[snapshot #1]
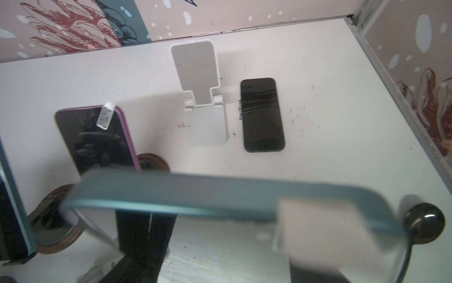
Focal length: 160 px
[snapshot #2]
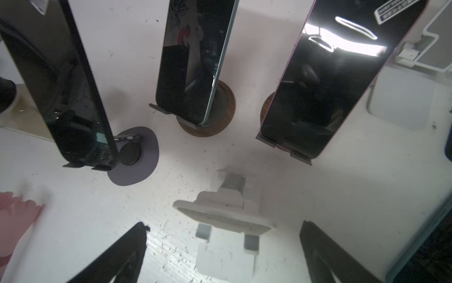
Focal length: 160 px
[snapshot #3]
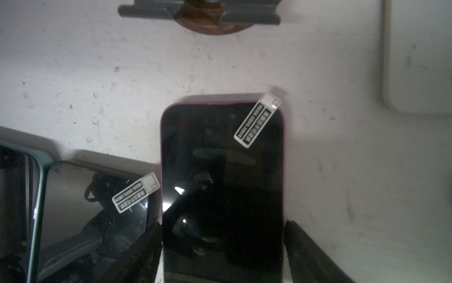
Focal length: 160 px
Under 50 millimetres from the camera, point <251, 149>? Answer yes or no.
No
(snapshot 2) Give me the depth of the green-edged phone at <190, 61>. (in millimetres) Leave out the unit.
166
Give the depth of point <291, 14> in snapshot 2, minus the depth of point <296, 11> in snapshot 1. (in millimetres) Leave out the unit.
-125
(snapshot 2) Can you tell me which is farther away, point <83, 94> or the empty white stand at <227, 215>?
point <83, 94>
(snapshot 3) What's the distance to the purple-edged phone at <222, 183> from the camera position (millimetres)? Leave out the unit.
90
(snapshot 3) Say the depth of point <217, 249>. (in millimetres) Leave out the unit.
92
